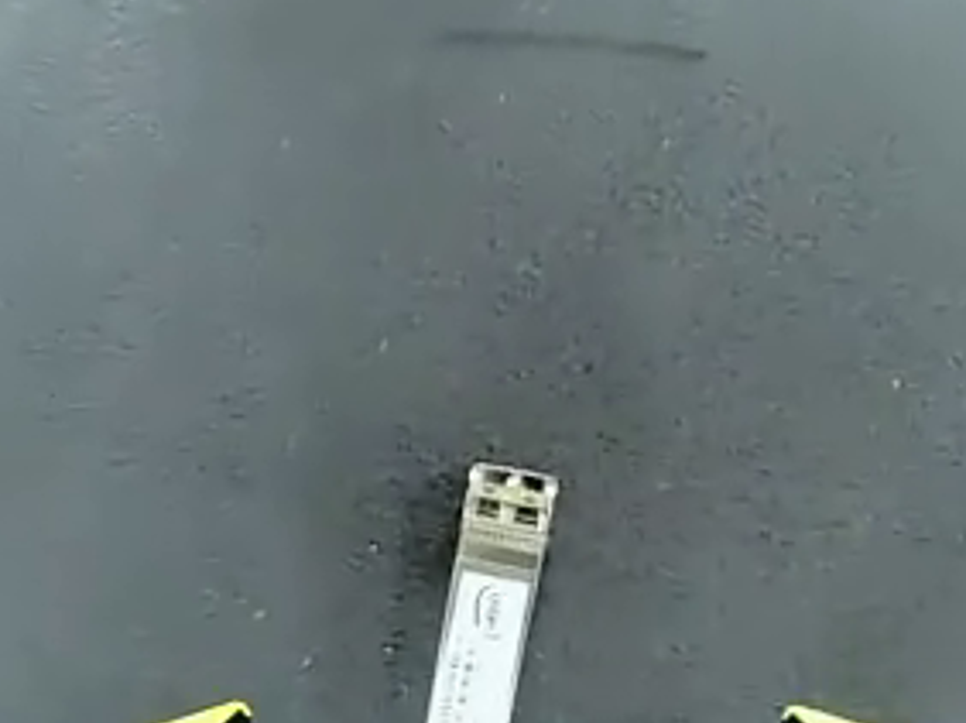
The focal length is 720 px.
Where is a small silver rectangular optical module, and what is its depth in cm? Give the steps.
Position in the image: (488, 683)
Opposite edges: (441, 623), (526, 638)
Apparent size = sqrt((526 - 441)**2 + (638 - 623)**2) = 86 px
True size ~ 1.4 cm
Depth = focal length * true size / apparent size = 720 * 1.4 / 86 = 11.7 cm
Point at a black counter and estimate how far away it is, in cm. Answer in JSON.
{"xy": [823, 303], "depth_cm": 12.3}
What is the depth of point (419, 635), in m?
0.12
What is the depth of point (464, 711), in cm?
11.7
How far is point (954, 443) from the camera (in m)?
0.12
